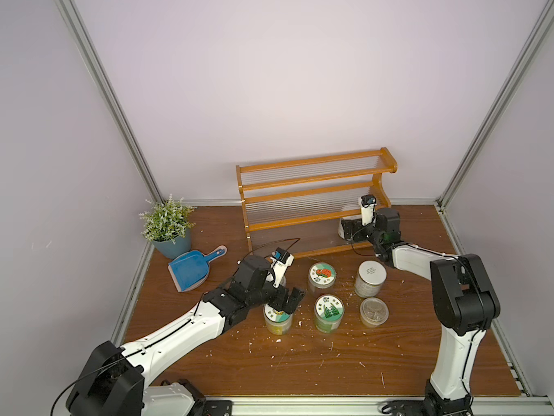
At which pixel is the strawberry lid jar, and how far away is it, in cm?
(321, 275), 91.6 cm
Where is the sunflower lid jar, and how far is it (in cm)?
(277, 323), 82.4 cm
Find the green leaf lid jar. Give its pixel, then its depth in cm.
(329, 309), 84.6 cm
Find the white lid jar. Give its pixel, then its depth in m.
(369, 282), 0.892 m
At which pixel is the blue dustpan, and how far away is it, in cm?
(188, 269), 102.8 cm
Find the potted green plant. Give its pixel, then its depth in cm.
(168, 224), 97.2 cm
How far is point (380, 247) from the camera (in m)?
0.803
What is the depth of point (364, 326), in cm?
89.2
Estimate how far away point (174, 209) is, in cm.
95.2
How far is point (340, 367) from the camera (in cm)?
82.6
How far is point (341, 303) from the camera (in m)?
0.857
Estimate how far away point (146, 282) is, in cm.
101.7
